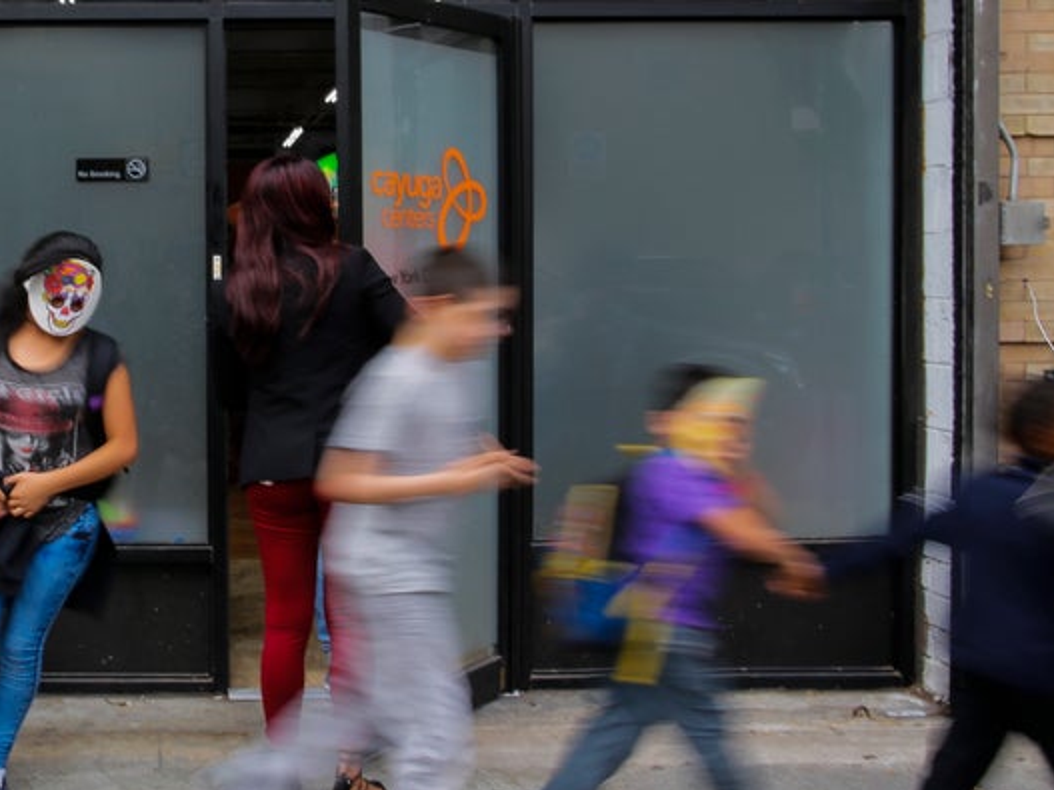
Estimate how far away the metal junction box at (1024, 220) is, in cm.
561.3
